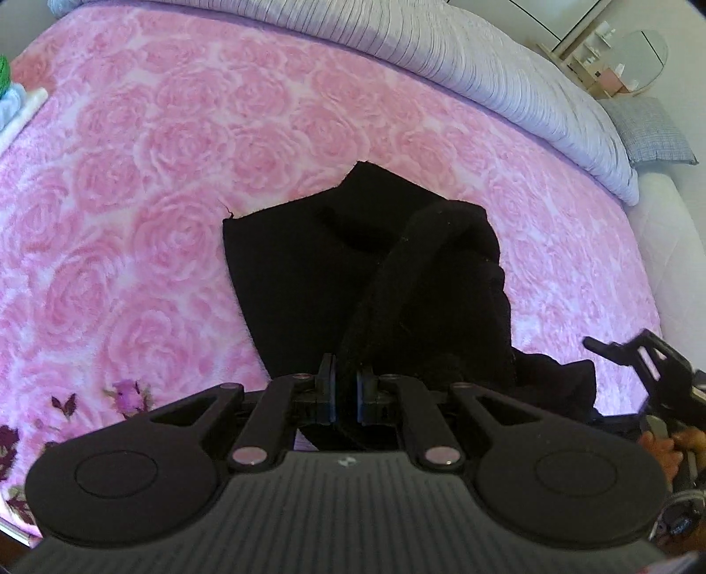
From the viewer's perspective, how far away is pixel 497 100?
0.709 m

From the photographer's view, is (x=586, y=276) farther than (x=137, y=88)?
Yes

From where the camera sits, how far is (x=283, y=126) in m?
0.459

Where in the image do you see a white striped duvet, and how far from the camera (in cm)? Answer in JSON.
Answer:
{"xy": [463, 66], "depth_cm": 64.9}

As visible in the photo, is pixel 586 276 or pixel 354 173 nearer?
pixel 354 173

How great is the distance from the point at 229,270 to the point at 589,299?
2.418 ft

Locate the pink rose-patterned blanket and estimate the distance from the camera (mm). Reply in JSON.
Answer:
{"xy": [154, 176], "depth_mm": 347}

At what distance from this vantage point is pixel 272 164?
422 millimetres

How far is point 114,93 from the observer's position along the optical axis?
0.363 metres

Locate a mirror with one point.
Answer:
(613, 64)

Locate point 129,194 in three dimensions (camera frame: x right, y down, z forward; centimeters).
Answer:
(-26.2, -10.4, 32.4)

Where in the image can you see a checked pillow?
(653, 132)

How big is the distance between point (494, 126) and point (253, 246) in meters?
0.710

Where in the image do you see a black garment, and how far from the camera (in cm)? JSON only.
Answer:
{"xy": [309, 273], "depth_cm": 35.4}

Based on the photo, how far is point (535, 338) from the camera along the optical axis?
1.584ft

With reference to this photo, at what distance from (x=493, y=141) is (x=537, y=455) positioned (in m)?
0.796

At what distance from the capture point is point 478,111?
2.359 ft

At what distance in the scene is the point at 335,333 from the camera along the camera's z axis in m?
0.331

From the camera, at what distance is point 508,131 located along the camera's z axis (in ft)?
2.446

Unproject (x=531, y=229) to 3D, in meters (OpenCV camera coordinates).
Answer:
(0.385, -0.108, 0.606)

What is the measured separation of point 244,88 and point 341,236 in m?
0.322

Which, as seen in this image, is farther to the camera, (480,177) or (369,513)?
(480,177)
